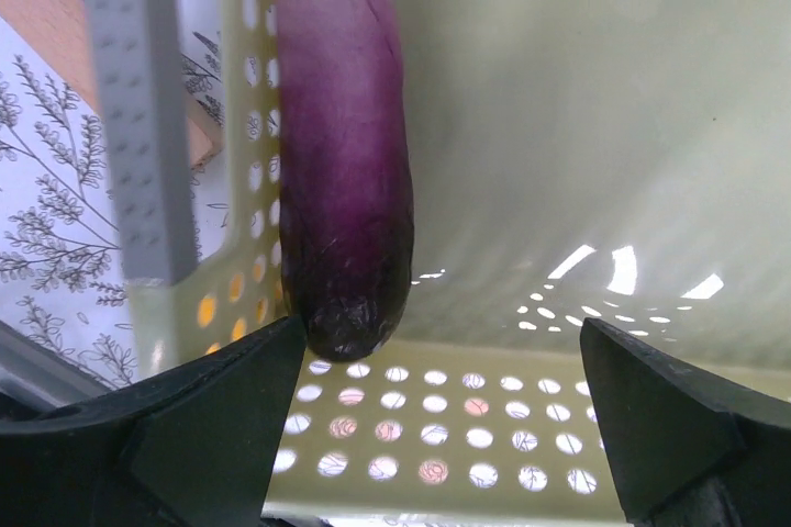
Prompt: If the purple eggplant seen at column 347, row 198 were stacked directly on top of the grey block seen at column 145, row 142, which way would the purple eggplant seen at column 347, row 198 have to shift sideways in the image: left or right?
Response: left

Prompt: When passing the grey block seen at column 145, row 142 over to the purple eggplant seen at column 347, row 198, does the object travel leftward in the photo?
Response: no

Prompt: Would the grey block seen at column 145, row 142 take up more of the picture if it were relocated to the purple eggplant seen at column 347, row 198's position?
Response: no

